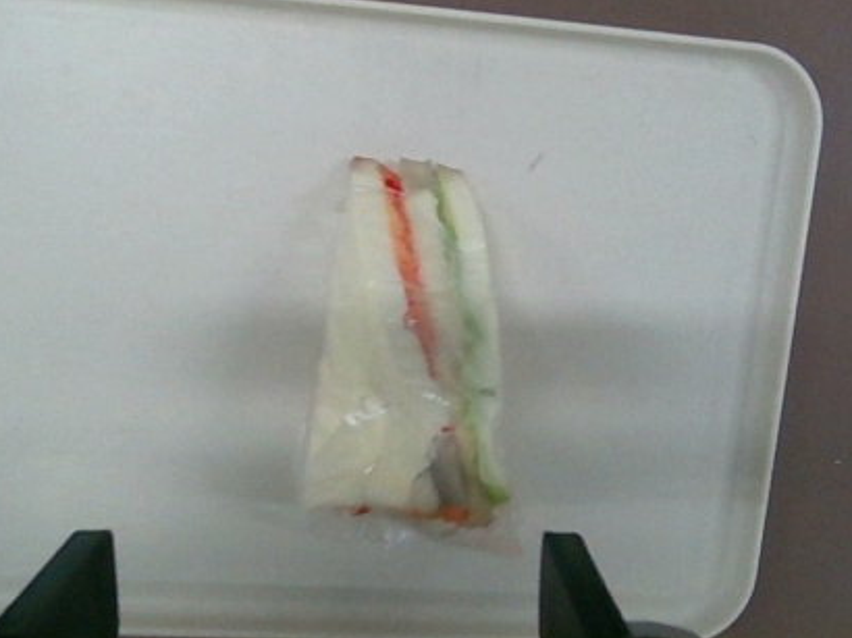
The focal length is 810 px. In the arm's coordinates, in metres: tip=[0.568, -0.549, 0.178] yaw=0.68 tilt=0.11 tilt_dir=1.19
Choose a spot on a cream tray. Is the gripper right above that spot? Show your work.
Cream tray: at (80, 240)
Going straight down, the gripper lands at: (321, 377)
Offset right in the image ~ -0.093 m
Offset up in the image ~ 0.057 m
Image right, in the arm's axes = (cos(yaw), sin(yaw)) = (cos(0.68), sin(0.68)) = (0.778, 0.629)
Image up, in the arm's axes = (-sin(yaw), cos(yaw)) = (-0.629, 0.778)
Move = offset right * image right + offset up * image up = -0.093 * (0.778, 0.629) + 0.057 * (-0.629, 0.778) = (-0.108, -0.014) m
Goal = tip + move = (0.568, -0.549) + (-0.108, -0.014) = (0.460, -0.563) m
Distance to move = sqrt((-0.108)**2 + (-0.014)**2) = 0.109 m
Lined up (within 0.02 m)? 0.109 >= 0.02, so no
